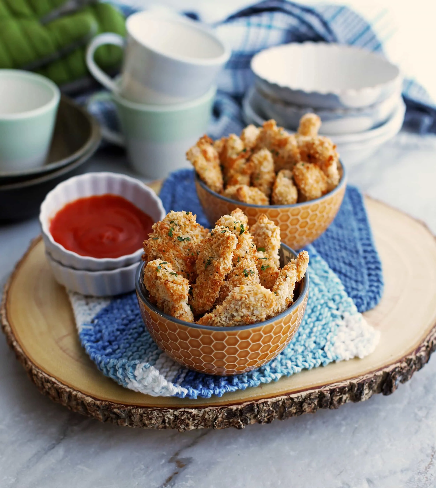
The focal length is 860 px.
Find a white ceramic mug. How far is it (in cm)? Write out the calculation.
Position in the image: (161, 59)
Edge pixels: (86, 61), (228, 58)
Span in pixels = sqrt((228 - 86)^2 + (61 - 58)^2) = 142 px
Actual span ≈ 12.9 cm
Depth = focal length * actual span / span in pixels = 860 * 12.9 / 142 = 78.1 cm
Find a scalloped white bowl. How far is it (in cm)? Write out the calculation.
Position in the image: (325, 75)
Edge pixels: (252, 70), (402, 81)
Span in pixels = sqrt((402 - 252)^2 + (81 - 70)^2) = 150 px
Actual span ≈ 14.6 cm
Depth = focal length * actual span / span in pixels = 860 * 14.6 / 150 = 83.7 cm
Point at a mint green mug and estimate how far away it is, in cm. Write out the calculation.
Position in the image: (158, 131)
Edge pixels: (102, 135), (207, 127)
Span in pixels = sqrt((207 - 102)^2 + (135 - 127)^2) = 105 px
Actual span ≈ 9.9 cm
Depth = focal length * actual span / span in pixels = 860 * 9.9 / 105 = 81.1 cm
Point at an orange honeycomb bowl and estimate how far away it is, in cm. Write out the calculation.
Position in the image: (223, 339)
Edge pixels: (153, 337), (297, 329)
Span in pixels = sqrt((297 - 153)^2 + (337 - 329)^2) = 144 px
Actual span ≈ 9.2 cm
Depth = focal length * actual span / span in pixels = 860 * 9.2 / 144 = 54.9 cm
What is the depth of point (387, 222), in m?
0.714
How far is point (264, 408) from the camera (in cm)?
56.8
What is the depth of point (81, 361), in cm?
59.3
